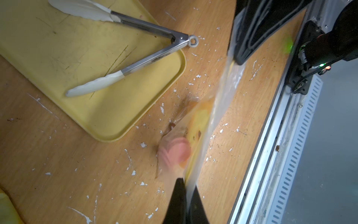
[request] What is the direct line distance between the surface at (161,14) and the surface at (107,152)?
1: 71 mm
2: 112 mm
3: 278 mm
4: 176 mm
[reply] 3
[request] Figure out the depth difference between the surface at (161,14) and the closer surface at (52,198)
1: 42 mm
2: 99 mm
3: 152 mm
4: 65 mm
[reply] 4
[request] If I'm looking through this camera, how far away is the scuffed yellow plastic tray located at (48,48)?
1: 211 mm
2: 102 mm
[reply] 1
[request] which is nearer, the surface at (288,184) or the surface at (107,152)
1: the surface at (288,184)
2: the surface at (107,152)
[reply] 2
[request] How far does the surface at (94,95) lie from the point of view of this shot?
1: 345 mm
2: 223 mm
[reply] 2
